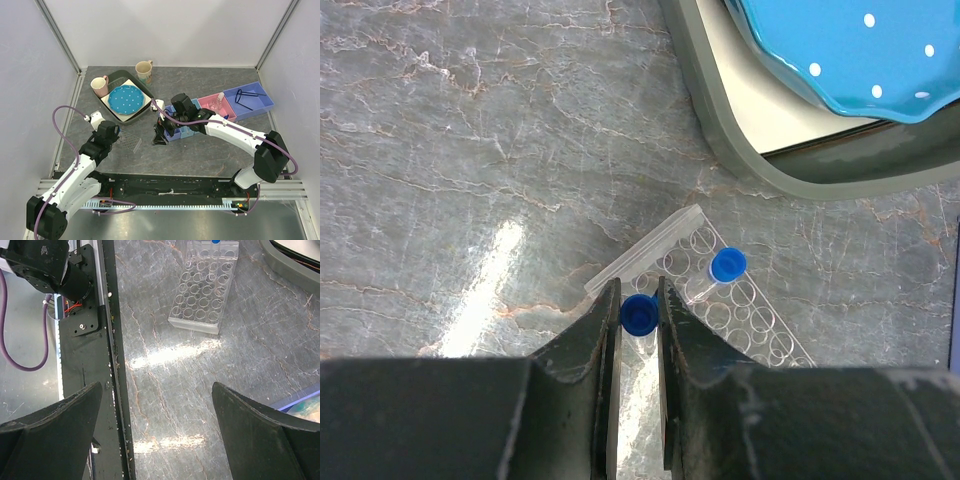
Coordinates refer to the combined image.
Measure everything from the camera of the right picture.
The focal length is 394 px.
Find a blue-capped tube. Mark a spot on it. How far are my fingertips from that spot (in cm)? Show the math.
Where the fingertips would meet: at (640, 291), depth ≈ 14.9 cm
Blue-capped tube: at (640, 315), depth ≈ 13.2 cm
Forward = object depth - fingertip depth = 13.2 - 14.9 = -1.7 cm
Right of the fingertips ≈ 0.0 cm
Down from the fingertips ≈ 0.6 cm
Distance = √(forward² + right² + down²) = √((-1.7)² + 0.0² + 0.6²) = 1.8 cm
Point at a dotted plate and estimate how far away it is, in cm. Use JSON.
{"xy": [841, 49], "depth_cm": 21.5}
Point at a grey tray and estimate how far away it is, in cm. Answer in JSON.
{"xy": [718, 130], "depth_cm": 19.0}
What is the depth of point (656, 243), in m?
0.232
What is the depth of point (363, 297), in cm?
20.8
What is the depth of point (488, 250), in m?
0.222
